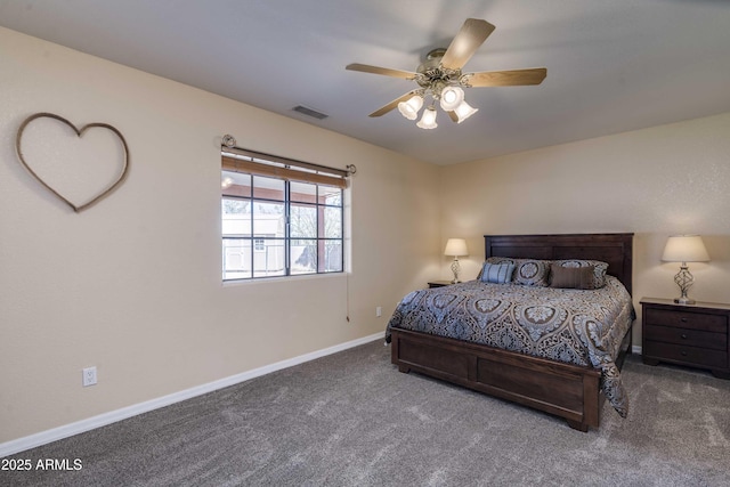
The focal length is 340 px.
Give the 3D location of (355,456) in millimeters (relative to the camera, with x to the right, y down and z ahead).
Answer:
(-56, 1236, 1972)

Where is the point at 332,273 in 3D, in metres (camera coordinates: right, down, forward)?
(-0.37, 0.34, 3.89)

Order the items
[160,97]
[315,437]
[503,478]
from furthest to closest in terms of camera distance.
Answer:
[160,97] > [315,437] > [503,478]

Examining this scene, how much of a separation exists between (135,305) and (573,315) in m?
3.12

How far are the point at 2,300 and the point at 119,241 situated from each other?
0.67m

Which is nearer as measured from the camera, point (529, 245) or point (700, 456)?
point (700, 456)

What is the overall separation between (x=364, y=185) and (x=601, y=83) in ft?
8.04

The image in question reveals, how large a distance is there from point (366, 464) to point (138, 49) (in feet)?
9.59

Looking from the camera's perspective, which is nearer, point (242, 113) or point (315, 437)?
point (315, 437)

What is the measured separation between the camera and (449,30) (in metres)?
1.98

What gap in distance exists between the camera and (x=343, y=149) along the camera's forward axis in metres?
3.93

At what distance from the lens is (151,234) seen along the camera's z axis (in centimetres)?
256

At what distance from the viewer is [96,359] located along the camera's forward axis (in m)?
2.32

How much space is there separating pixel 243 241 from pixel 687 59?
3.64m

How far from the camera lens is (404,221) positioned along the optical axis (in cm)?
477

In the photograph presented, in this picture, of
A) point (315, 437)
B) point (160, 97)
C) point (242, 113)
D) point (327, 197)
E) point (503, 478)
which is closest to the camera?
point (503, 478)

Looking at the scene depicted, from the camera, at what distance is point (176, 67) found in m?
2.45

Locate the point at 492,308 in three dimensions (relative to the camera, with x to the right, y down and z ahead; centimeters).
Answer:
(101, 52, 271)

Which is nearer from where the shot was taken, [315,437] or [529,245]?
[315,437]

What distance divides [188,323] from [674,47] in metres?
3.91

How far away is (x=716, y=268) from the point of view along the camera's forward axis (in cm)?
338

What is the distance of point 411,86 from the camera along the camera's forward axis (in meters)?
2.71

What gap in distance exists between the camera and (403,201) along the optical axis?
475 centimetres
